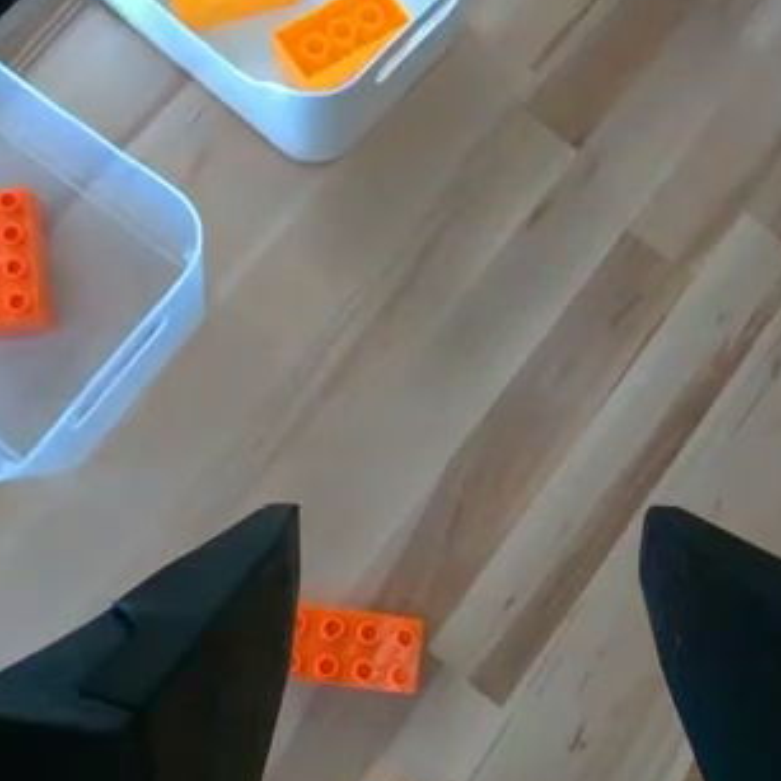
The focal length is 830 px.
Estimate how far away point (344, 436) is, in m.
0.387
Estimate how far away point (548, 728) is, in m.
0.371
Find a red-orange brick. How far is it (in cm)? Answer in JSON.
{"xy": [357, 647], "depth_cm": 35.5}
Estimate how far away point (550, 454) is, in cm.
39.5
